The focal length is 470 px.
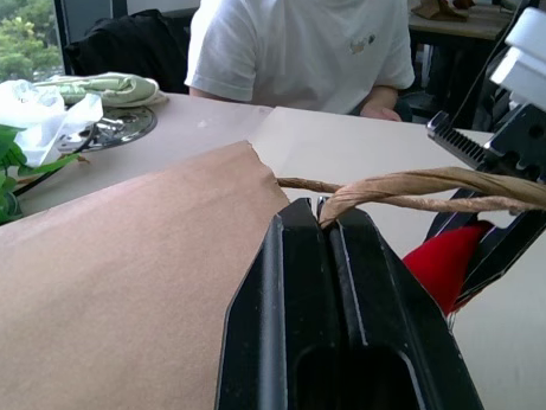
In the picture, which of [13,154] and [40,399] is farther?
[13,154]

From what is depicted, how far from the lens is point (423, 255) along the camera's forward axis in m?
0.15

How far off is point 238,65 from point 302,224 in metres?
0.78

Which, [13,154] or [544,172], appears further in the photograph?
[13,154]

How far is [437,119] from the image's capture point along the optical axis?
193 mm

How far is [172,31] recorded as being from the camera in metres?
0.90

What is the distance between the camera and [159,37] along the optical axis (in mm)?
875

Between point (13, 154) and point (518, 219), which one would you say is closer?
point (518, 219)

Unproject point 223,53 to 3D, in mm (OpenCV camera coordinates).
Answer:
(-88, -266, 812)

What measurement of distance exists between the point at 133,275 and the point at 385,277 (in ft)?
0.34

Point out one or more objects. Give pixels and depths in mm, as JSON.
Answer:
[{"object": "white shirt", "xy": [296, 23], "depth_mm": 849}]

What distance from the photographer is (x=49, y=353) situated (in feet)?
0.45

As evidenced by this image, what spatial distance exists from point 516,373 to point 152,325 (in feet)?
0.79

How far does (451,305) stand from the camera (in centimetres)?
15.0

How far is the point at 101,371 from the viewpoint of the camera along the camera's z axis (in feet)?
0.42

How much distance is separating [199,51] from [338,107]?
281 mm

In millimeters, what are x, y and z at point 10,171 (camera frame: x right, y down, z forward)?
(-246, -32, 434)

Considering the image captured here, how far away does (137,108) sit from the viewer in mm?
638
